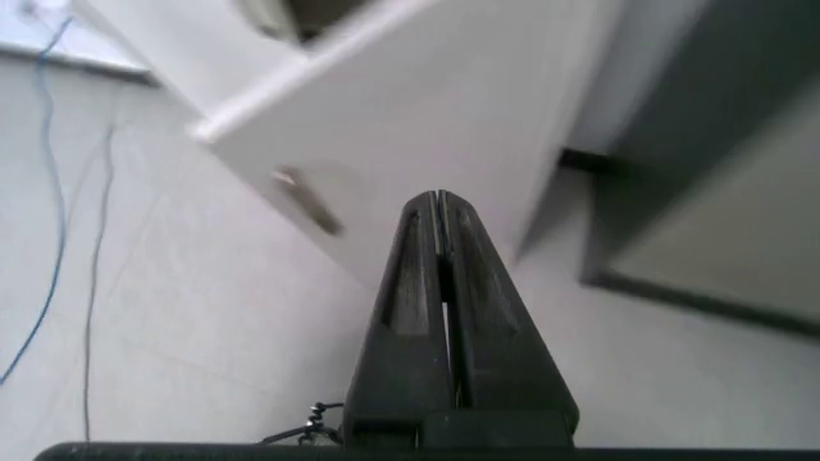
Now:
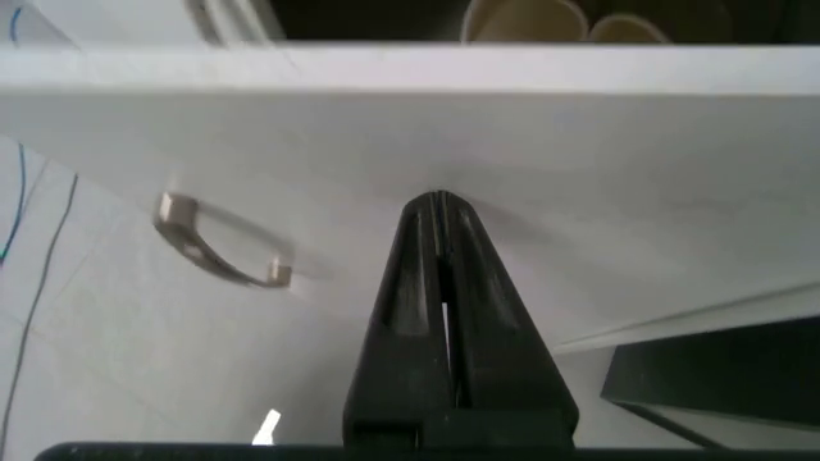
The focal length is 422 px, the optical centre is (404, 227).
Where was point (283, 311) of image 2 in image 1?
[302, 271]
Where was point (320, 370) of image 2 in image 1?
[342, 313]
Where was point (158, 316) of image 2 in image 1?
[196, 296]
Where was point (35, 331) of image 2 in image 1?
[94, 328]
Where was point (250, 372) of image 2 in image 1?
[283, 326]
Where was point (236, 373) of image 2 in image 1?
[271, 329]
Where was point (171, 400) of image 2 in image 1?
[220, 361]
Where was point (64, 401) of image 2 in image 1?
[130, 379]
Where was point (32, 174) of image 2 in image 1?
[67, 201]
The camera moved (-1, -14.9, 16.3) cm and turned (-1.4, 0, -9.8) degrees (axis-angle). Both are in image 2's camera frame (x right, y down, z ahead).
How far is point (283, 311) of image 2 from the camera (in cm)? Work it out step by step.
Match in image 1: (302, 271)
Lens distortion: small
Corrected for the turn = (302, 271) rotated by (1.4, 0, 9.8) degrees = (297, 243)
Parallax in y = 243 - 311 = -68 px
Pixels from centre = 243 - 227 = 16 px
Depth = (focal length * move down - pixels from centre * move ahead) / parallax = (422 * (-14.9) - 16 * 16.3) / (-68) = (-6287.8 - 260.8) / (-68) = -6548.6 / (-68) = 96.3 cm
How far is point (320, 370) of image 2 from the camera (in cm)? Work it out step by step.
Match in image 1: (342, 313)
Lens distortion: small
Corrected for the turn = (342, 313) rotated by (1.4, 0, 9.8) degrees = (329, 291)
Parallax in y = 291 - 370 = -79 px
Pixels from centre = 291 - 227 = 64 px
Depth = (focal length * move down - pixels from centre * move ahead) / parallax = (422 * (-14.9) - 64 * 16.3) / (-79) = (-6287.8 - 1043.2) / (-79) = -7331 / (-79) = 92.8 cm
